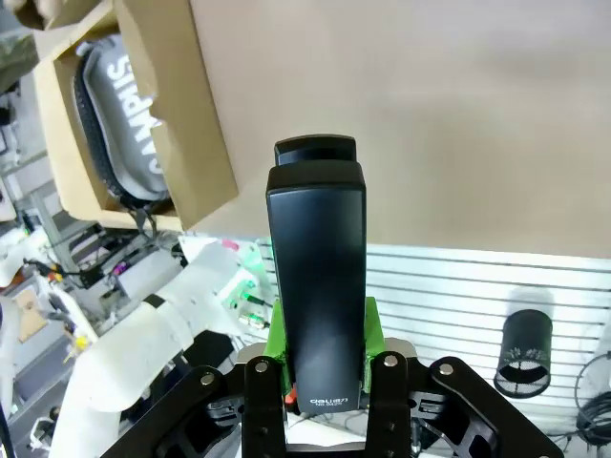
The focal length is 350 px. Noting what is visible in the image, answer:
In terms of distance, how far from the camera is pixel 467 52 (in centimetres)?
21.2

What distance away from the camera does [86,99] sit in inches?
13.93

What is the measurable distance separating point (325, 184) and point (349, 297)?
3.8cm

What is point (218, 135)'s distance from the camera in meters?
0.370

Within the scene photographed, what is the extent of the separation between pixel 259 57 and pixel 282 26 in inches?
1.61

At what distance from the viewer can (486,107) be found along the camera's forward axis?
22.5 cm

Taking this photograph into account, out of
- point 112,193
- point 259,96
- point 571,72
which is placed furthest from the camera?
point 112,193

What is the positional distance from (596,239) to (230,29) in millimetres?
391

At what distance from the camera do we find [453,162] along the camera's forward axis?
0.260 m

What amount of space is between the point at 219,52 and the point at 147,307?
428 millimetres

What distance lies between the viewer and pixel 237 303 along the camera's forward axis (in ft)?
2.047

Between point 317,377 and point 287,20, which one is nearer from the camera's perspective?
point 317,377

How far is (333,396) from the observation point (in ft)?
0.408

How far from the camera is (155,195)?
1.283 feet

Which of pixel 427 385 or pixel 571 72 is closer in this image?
pixel 427 385

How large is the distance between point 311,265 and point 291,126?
246mm

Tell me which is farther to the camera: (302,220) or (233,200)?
(233,200)

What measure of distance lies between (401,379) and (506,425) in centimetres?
3.5

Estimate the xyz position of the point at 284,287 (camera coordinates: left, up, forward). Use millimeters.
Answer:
(7, -16, 110)

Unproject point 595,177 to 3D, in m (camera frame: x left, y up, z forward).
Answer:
(-0.223, 0.045, 0.197)

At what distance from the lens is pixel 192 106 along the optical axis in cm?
33.4

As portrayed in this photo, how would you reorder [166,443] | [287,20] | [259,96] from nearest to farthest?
[166,443] < [287,20] < [259,96]

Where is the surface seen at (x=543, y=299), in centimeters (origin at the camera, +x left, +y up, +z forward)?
(-32.4, -8.5, 38.9)
